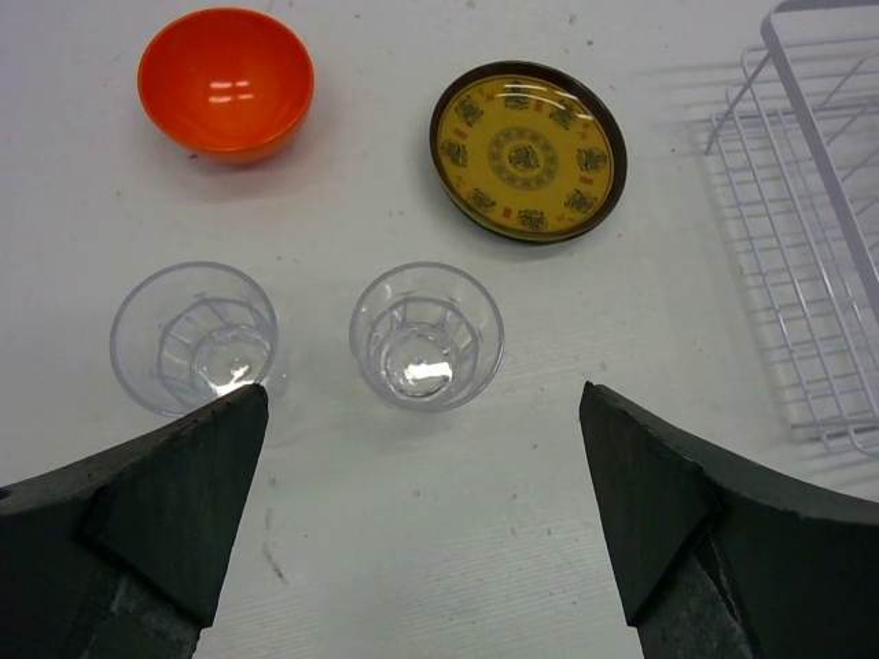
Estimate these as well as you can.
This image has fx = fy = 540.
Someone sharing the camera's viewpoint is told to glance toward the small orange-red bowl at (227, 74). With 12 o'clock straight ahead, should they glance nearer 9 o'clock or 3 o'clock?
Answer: 9 o'clock
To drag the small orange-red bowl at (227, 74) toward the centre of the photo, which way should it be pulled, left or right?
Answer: right
